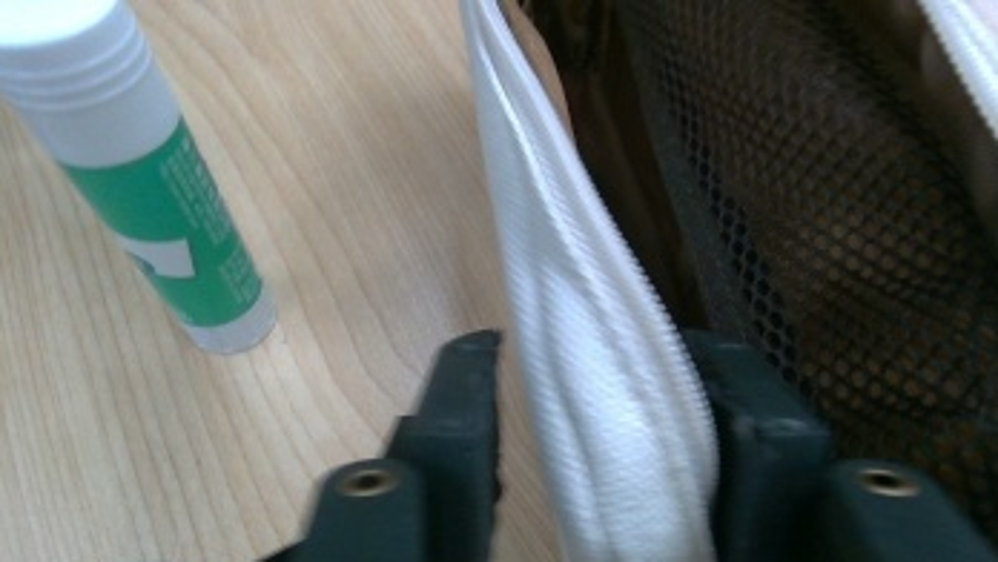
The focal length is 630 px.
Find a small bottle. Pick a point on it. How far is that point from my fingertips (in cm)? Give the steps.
Where the fingertips would meet: pixel (587, 380), depth ≈ 11.2 cm
Small bottle: pixel (58, 50), depth ≈ 9.9 cm
Forward = object depth - fingertip depth = 9.9 - 11.2 = -1.3 cm
Right of the fingertips ≈ -8.5 cm
Down from the fingertips ≈ -5.3 cm
Distance = sqrt(forward^2 + right^2 + down^2) = sqrt((-1.3)^2 + (-8.5)^2 + (-5.3)^2) = 10.1 cm
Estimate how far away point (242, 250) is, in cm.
16.0
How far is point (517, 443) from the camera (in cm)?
16.9
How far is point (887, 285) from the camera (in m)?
0.114
